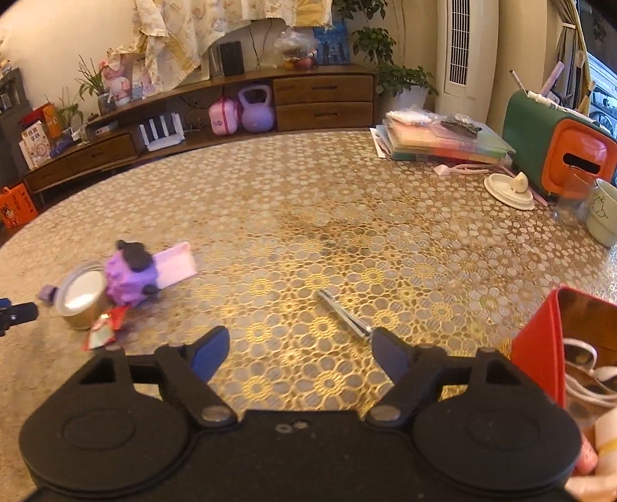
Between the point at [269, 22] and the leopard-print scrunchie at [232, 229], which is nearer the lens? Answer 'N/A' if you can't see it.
N/A
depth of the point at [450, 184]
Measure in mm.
Approx. 353 mm.
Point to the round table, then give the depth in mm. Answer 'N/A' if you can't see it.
[347, 216], 307 mm
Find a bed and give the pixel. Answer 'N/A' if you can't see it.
N/A
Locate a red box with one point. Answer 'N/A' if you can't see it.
[540, 359]
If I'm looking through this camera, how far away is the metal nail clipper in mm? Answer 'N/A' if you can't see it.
Approx. 215 mm.
